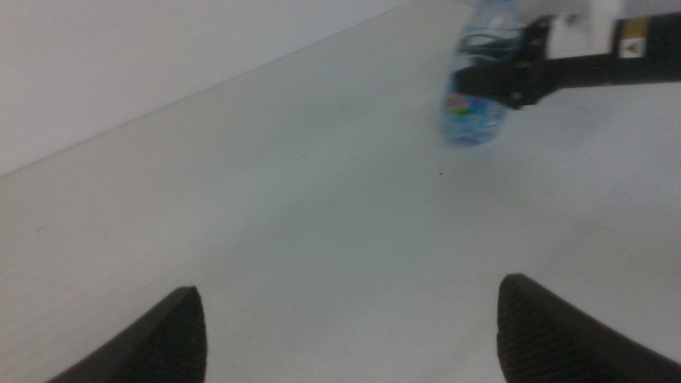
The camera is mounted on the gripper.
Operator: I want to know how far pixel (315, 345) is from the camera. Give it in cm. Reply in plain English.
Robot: Pixel (315, 345) appears at a camera distance of 37.0 centimeters.
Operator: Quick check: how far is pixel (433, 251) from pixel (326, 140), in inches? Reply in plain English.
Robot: The actual distance between pixel (433, 251) and pixel (326, 140) is close to 8.1 inches.
